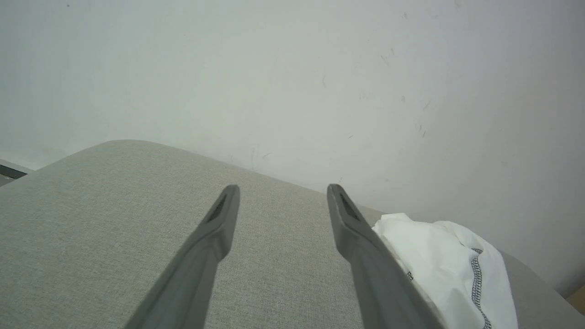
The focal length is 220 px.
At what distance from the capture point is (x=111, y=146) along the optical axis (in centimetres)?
42.9

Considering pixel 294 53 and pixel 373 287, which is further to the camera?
pixel 294 53

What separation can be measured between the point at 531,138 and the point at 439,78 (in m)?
0.326

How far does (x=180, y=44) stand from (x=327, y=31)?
343mm

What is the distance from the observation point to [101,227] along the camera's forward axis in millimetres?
250

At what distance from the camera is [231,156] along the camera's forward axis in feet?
2.087

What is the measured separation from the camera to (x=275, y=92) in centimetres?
55.8

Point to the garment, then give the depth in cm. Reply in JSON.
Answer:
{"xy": [450, 267], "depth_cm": 23.1}

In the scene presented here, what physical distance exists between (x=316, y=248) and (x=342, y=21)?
0.471m

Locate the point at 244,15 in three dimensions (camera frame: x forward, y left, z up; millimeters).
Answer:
(492, 103, 323)

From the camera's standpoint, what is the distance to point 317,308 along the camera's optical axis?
24.2 centimetres

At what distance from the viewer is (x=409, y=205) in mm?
673

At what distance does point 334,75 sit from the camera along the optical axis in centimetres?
53.5

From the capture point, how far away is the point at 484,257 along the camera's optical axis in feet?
0.773

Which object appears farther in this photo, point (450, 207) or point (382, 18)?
point (450, 207)

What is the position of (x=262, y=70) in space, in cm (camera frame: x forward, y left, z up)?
(53.9, 6.8, 21.5)

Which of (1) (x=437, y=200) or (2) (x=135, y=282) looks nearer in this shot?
(2) (x=135, y=282)

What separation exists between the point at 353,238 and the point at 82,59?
0.765 metres
